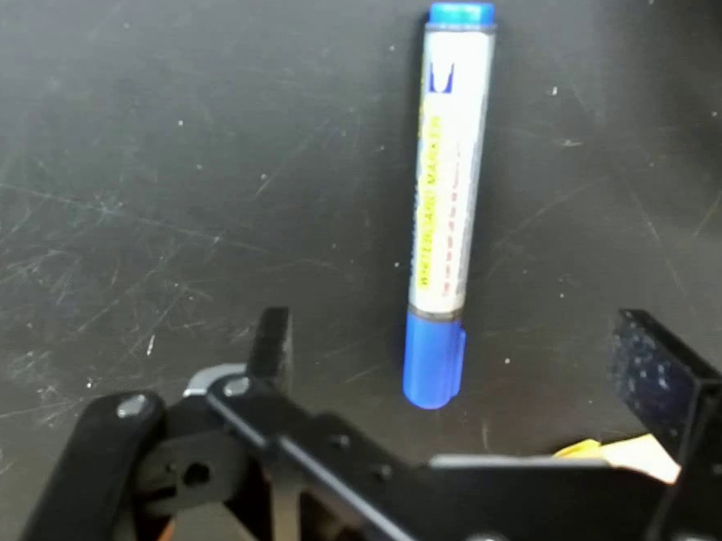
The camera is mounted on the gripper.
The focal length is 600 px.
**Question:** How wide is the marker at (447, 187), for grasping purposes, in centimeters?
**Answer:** 1.8

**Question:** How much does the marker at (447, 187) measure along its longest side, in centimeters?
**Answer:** 12.8

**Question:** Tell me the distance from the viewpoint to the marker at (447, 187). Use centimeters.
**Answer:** 17.0

